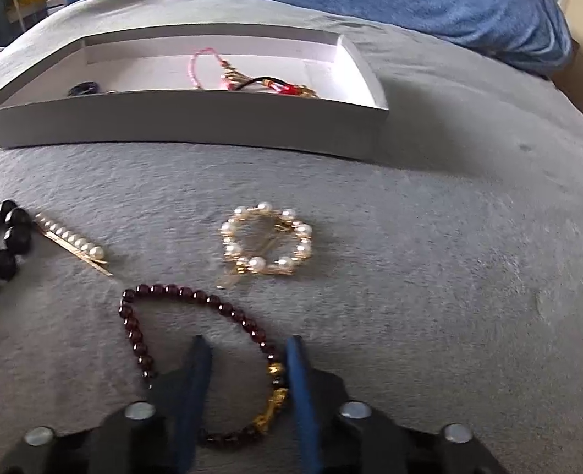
Query: Looking at this photo, what's the depth of the spot at pixel (373, 36)?
(A) 10.8 inches
(B) 19.7 inches
Result: (B) 19.7 inches
Query: Please tell me the depth of the spot at pixel (42, 334) as seen from the camera.
(A) 2.1 inches
(B) 4.0 inches
Result: (B) 4.0 inches
Query: From where this photo was taken, how far away is the spot at pixel (376, 442)?
(A) 2.5 inches
(B) 4.3 inches
(C) 1.4 inches
(D) 0.8 inches
Result: (A) 2.5 inches
Query: In the actual world, the spot at pixel (11, 94) is how far from the spot at pixel (42, 334)?
(A) 6.2 inches
(B) 4.2 inches
(C) 9.3 inches
Result: (C) 9.3 inches
